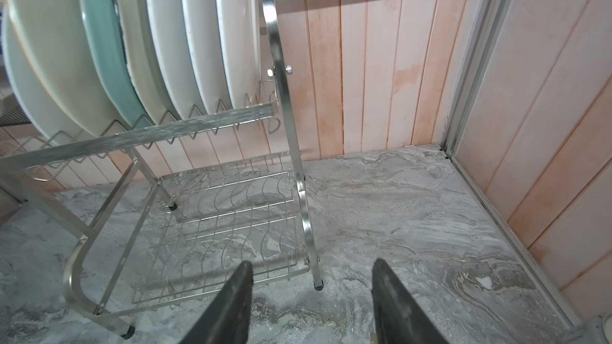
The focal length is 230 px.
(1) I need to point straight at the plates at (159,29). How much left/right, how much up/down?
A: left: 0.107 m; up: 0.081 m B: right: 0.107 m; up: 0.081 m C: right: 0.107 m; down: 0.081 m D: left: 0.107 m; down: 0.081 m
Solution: A
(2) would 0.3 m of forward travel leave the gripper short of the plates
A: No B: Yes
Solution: A
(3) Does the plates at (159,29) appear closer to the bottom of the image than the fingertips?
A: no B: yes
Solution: A
